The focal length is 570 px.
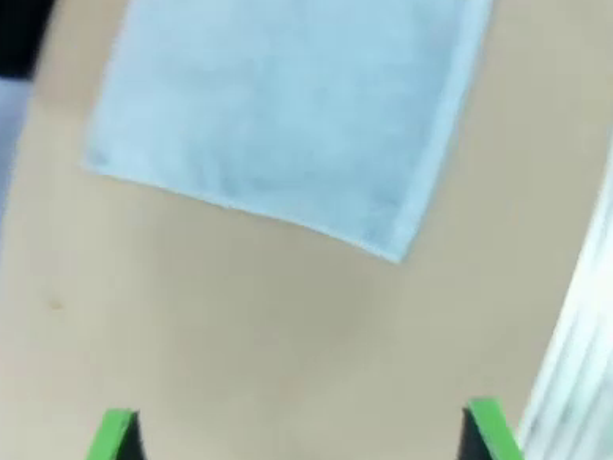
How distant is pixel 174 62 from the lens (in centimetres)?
54.4

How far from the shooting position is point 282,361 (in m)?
0.526

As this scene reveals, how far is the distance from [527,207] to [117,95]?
1.359 feet

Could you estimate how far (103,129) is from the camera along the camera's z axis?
1.857 feet

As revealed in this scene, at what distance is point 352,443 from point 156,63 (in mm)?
420

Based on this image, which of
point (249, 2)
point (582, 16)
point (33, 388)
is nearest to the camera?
point (582, 16)

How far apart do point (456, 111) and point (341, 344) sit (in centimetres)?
23.3

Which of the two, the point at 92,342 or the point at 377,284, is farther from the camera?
the point at 92,342

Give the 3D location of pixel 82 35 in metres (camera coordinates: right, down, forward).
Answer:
(-0.245, -0.217, 0.573)

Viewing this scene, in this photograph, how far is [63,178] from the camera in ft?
1.906

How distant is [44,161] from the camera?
58.7 cm

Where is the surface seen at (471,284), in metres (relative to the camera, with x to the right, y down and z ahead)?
(0.144, 0.046, 0.482)

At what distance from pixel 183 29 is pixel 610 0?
41.0 cm

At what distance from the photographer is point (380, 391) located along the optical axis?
50.4 centimetres

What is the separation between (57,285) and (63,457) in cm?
20.9

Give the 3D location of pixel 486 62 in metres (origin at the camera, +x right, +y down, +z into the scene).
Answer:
(0.158, -0.149, 0.473)

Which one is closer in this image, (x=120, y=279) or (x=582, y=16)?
(x=582, y=16)

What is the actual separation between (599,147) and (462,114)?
12.6 centimetres

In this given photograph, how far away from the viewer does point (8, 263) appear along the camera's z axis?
0.606m

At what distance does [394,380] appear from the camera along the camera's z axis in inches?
19.73

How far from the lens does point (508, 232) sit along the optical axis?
18.62 inches

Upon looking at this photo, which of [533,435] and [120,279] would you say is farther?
[533,435]

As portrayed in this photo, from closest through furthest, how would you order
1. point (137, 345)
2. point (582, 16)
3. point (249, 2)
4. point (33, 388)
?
point (582, 16), point (249, 2), point (137, 345), point (33, 388)
